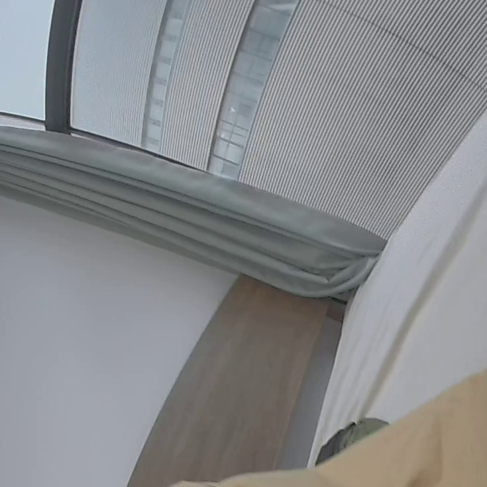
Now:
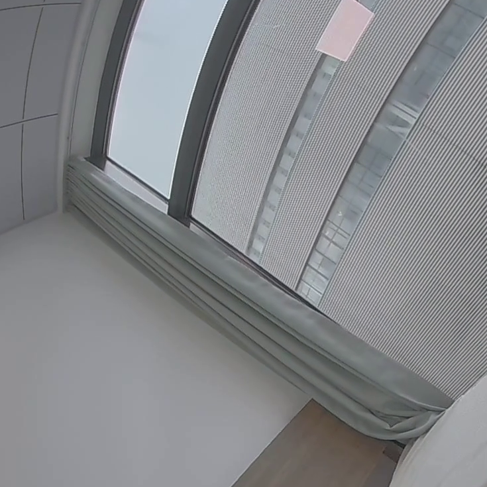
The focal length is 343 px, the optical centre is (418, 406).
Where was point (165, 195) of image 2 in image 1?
[40, 118]
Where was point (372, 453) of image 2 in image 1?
[314, 315]
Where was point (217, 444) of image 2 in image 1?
[152, 343]
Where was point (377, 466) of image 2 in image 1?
[323, 327]
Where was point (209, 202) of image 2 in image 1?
[88, 103]
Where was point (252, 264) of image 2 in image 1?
[148, 152]
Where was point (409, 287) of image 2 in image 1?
[321, 128]
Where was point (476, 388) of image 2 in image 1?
[410, 216]
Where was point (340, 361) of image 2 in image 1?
[261, 222]
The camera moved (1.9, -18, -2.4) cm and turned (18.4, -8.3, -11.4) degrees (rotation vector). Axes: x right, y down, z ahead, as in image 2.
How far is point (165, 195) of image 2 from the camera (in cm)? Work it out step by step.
In image 1: (40, 118)
Lens distortion: too large to triangulate
Estimated depth ≈ 134.7 cm
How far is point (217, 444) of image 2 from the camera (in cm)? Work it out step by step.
In image 1: (152, 343)
Lens distortion: too large to triangulate
Estimated depth ≈ 117.4 cm
